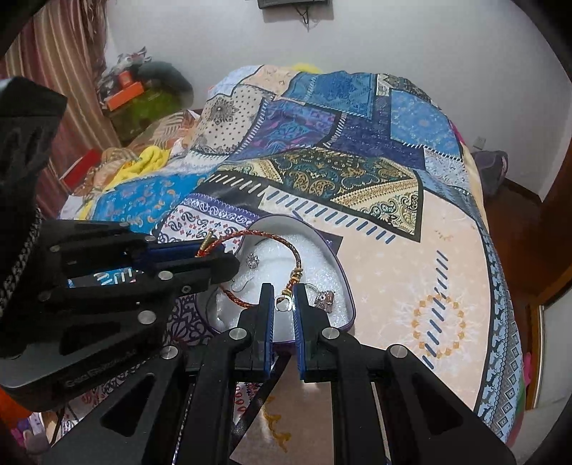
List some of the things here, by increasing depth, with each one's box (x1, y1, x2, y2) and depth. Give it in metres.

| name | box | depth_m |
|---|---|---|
| silver earring | [305, 283, 335, 313] | 0.131 |
| white foam padding | [207, 234, 349, 342] | 0.155 |
| silver earring | [246, 252, 260, 269] | 0.156 |
| patchwork bedspread | [90, 65, 524, 465] | 0.249 |
| yellow cloth | [77, 146, 170, 220] | 0.557 |
| orange box | [105, 82, 144, 111] | 0.977 |
| yellow cloth | [292, 63, 323, 74] | 1.048 |

